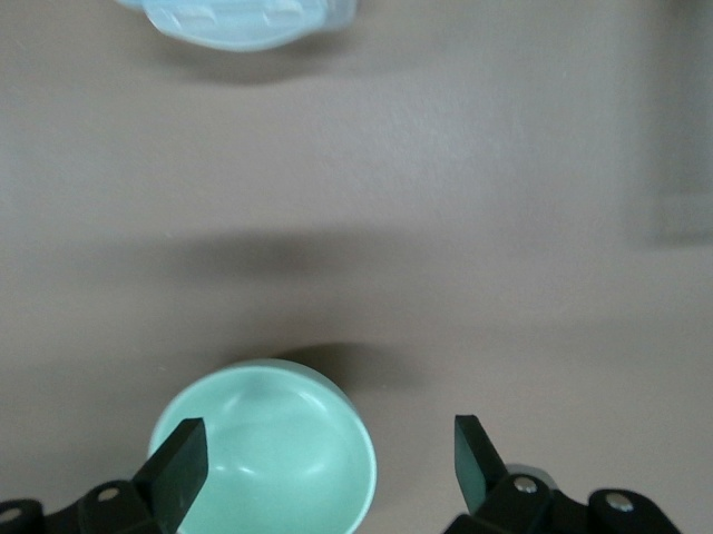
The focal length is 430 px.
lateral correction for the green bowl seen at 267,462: Left
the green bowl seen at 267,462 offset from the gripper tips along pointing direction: 0.122 metres
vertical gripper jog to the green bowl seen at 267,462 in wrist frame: Down 0.088 metres
